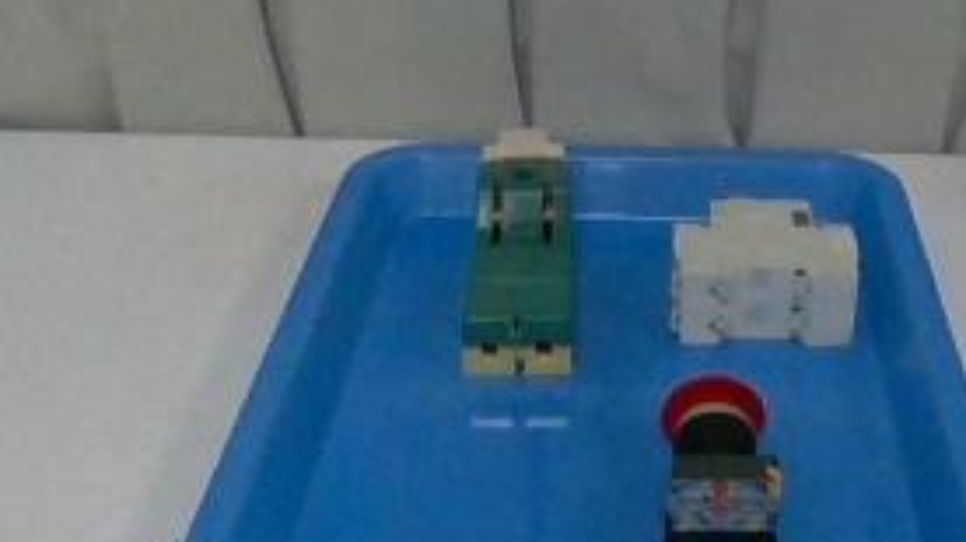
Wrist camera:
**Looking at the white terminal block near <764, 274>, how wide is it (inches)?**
2.9 in.

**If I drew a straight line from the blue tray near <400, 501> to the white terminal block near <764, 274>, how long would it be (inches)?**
6.9 in.

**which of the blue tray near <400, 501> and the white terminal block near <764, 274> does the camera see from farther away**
The white terminal block.

